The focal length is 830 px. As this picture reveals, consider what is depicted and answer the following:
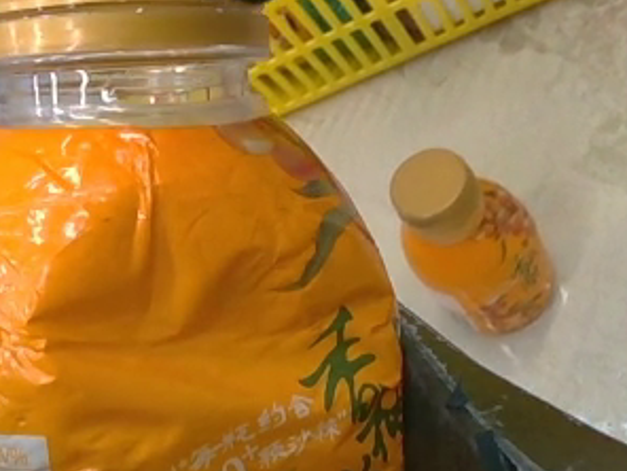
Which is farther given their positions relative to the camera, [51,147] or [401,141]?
[401,141]

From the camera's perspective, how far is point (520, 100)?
1.777 ft

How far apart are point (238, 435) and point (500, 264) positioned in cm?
33.8

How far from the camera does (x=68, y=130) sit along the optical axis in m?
0.094

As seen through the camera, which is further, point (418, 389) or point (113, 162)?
point (418, 389)

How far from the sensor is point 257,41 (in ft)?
0.356

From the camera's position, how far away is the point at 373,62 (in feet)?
1.917

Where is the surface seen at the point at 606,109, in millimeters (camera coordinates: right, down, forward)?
(175, -77, 511)

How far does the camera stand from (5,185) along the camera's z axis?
0.091 metres

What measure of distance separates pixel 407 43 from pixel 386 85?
0.126ft

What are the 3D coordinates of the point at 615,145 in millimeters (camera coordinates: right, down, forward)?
(175, -53, 498)

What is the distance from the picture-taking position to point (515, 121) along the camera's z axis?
535 millimetres

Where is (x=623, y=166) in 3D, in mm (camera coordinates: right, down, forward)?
(176, -40, 489)

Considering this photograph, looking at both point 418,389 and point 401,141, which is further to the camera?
point 401,141

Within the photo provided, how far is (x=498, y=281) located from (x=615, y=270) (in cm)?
8.1

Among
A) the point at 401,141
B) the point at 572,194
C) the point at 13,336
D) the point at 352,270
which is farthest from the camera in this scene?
the point at 401,141

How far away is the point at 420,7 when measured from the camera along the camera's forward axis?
542 mm

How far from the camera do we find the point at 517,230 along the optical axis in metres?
0.424

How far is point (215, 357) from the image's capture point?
9.4cm

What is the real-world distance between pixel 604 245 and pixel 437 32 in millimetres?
189

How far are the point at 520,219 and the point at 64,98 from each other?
0.358 meters

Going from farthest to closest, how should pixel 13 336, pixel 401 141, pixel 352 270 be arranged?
pixel 401 141, pixel 352 270, pixel 13 336
